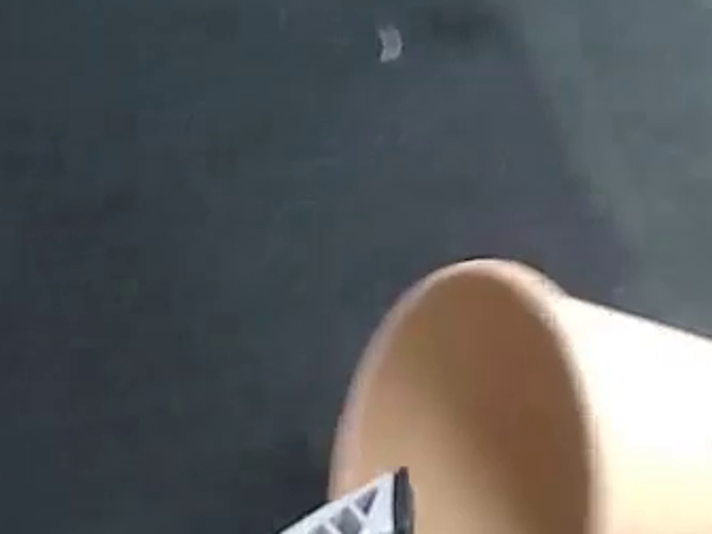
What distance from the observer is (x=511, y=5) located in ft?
0.957

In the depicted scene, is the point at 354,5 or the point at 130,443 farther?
the point at 354,5

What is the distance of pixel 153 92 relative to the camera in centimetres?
22.1

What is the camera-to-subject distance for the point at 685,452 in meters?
0.127

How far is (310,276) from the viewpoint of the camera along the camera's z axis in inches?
8.35

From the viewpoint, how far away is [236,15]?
0.803 ft

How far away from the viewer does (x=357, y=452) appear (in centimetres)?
17.4

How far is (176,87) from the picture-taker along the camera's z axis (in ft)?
0.738

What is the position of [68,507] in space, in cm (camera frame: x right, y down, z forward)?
(-4.8, 4.1, 16.7)

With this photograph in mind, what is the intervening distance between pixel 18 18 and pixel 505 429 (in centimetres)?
13.6

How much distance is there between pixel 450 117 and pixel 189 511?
5.08 inches

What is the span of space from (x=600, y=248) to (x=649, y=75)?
0.079 m

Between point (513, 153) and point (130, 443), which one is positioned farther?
point (513, 153)

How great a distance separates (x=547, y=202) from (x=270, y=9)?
0.086m

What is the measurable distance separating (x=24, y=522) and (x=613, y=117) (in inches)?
7.74

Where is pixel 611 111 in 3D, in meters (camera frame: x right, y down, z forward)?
(0.076, -0.046, 0.284)

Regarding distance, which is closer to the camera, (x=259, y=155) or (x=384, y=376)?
(x=384, y=376)

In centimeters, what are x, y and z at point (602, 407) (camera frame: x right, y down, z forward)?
(3.2, 1.8, 12.2)

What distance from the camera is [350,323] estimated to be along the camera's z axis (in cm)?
20.9

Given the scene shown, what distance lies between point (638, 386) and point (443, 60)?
15.7 cm

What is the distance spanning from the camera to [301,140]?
0.762 ft
